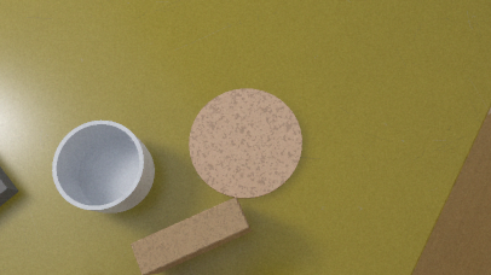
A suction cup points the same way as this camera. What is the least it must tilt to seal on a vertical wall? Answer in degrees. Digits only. 74
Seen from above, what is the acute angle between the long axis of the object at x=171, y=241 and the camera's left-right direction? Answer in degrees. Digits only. 24
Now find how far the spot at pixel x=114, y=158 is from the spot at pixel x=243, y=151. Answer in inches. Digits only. 4
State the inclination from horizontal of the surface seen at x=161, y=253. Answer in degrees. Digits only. 0
